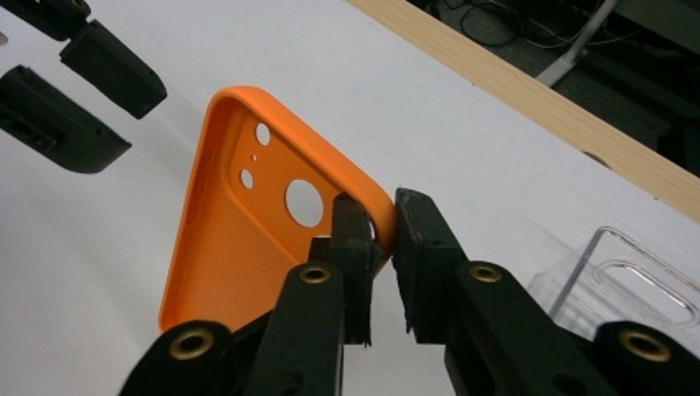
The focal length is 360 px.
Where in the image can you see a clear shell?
(626, 279)

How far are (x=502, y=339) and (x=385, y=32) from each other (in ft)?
1.409

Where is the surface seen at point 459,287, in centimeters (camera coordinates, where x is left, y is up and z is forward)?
(-2.0, -1.7, 6.6)

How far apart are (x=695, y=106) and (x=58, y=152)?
202.1cm

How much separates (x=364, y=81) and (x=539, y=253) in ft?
0.757

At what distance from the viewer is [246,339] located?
6.2 cm

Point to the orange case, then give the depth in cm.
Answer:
[240,240], 12.6 cm

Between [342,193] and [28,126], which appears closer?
[342,193]

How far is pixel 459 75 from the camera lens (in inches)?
15.53

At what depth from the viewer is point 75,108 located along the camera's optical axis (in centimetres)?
12.7

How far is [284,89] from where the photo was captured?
1.159 feet

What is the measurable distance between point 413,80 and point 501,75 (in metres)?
0.132

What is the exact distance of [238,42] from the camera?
15.13 inches

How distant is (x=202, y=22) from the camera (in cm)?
39.5

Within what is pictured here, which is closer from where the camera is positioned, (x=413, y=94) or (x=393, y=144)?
(x=393, y=144)

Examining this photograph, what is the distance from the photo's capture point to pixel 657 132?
133.6 centimetres

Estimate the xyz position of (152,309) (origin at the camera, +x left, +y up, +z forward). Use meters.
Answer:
(0.128, -0.073, 0.233)

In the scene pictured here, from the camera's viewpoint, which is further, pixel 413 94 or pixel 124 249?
pixel 413 94

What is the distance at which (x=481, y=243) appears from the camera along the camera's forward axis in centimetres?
28.6
